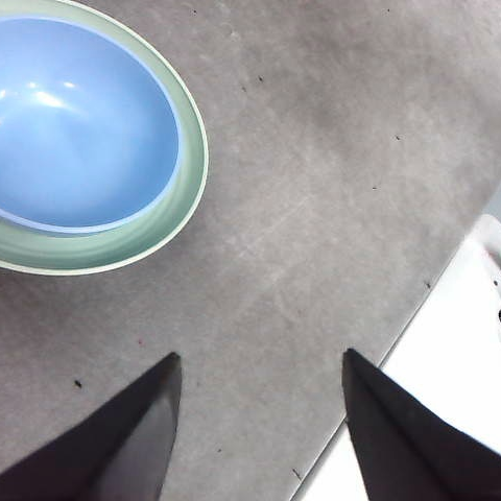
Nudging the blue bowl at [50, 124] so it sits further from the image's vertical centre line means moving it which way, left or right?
Left.
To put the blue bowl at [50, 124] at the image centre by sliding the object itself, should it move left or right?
Right.
